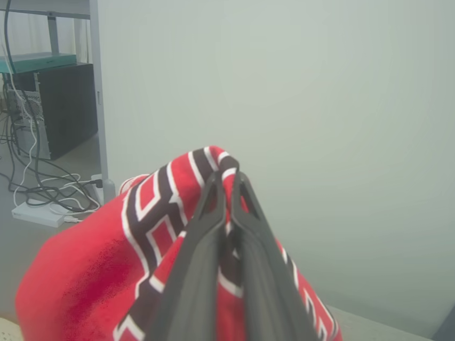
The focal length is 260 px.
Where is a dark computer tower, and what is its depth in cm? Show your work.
Position in the image: (58, 88)
Endpoints: (47, 68), (61, 155)
Apparent size = sqrt((61 - 47)^2 + (155 - 68)^2) = 88 px
True size: about 47.6 cm
Distance from the camera = focal length * true size / apparent size = 260 * 47.6 / 88 = 140.6 cm
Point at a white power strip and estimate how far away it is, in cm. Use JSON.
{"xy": [37, 214], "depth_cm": 95.6}
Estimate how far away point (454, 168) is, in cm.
46.6
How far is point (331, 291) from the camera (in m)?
0.658
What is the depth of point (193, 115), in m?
0.621
